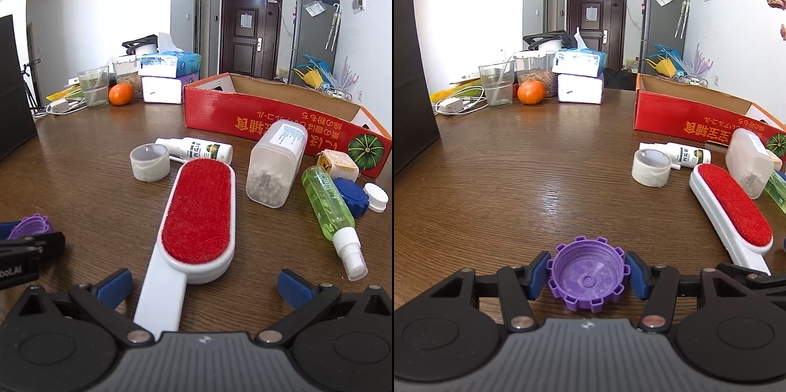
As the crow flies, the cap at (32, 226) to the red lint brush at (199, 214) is 16 centimeters.
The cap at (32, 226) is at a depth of 17 centimeters.
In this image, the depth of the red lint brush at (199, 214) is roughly 16 centimeters.
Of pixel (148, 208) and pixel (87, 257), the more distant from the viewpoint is pixel (148, 208).
